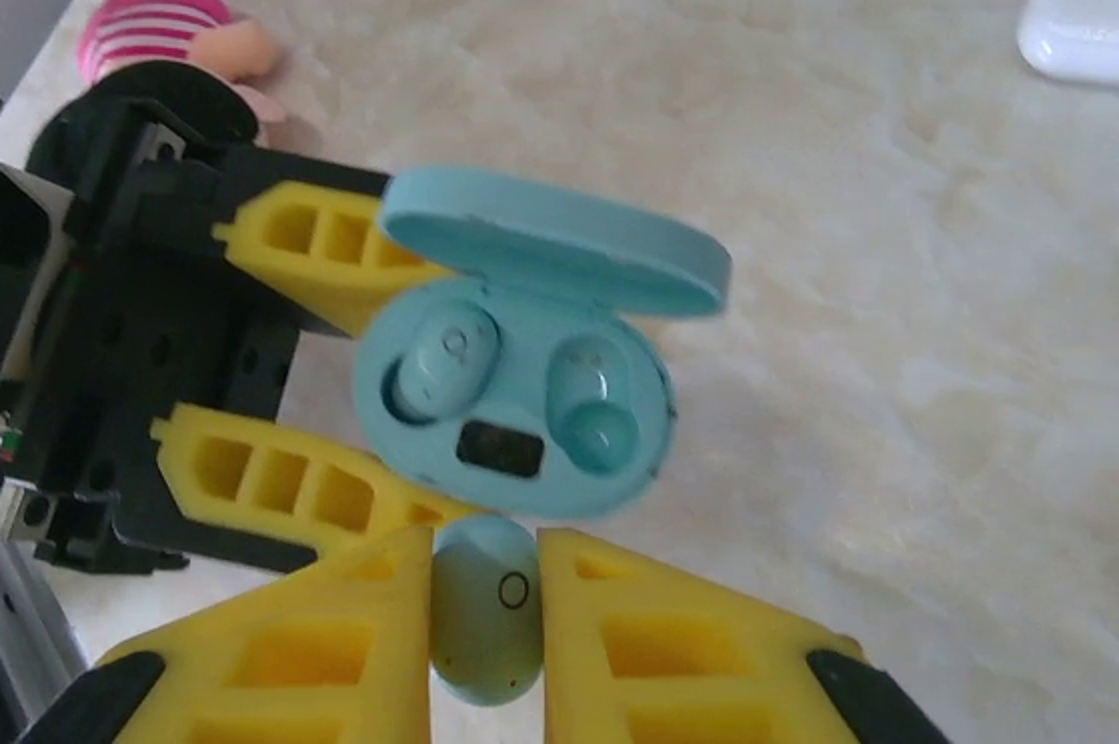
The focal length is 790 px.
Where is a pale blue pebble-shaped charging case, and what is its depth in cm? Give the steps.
Pixel: (565, 433)
Opposite edges: (379, 315), (666, 379)
Size in the image = √((666 - 379)² + (379 - 315)²) = 294 px
Physical size ≈ 5.4 cm
Distance from the camera = focal length · physical size / size in the image = 790 · 5.4 / 294 = 14.5 cm
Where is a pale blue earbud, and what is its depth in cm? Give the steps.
Pixel: (449, 363)
Opposite edges: (420, 420), (477, 306)
Size in the image = √((477 - 420)² + (420 - 306)²) = 127 px
Physical size ≈ 2.3 cm
Distance from the camera = focal length · physical size / size in the image = 790 · 2.3 / 127 = 14.3 cm
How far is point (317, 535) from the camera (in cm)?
14.0
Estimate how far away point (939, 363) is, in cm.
23.3
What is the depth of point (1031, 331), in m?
0.224
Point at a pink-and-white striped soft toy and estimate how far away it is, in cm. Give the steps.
Pixel: (173, 19)
Opposite edges: (93, 15), (267, 75)
Size in the image = √((267 - 93)² + (75 - 15)²) = 184 px
Physical size ≈ 9.5 cm
Distance from the camera = focal length · physical size / size in the image = 790 · 9.5 / 184 = 40.8 cm
